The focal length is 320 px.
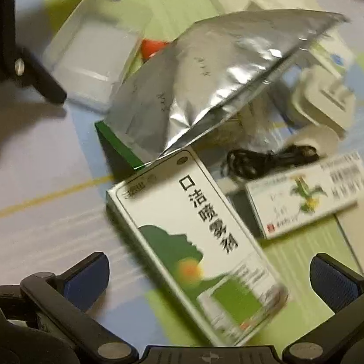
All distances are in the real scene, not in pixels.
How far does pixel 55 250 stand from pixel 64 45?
159mm

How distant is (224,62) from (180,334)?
172mm

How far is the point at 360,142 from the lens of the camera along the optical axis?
1.065ft

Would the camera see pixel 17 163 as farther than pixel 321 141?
No

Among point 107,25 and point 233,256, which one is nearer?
point 233,256

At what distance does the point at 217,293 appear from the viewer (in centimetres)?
18.3

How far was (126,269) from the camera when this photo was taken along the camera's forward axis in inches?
7.80

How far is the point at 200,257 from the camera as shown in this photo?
18.5 centimetres

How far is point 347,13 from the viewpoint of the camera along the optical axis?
43.4cm

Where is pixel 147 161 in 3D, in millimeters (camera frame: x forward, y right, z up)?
(179, -19, 11)

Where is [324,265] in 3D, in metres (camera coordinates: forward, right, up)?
(0.113, 0.053, -0.032)

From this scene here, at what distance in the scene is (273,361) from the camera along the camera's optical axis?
54 mm

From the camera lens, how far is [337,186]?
251 millimetres

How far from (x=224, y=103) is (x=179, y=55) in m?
0.047

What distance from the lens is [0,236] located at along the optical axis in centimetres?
17.7

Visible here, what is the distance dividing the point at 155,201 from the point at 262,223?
0.252ft

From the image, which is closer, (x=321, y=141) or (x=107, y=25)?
(x=107, y=25)
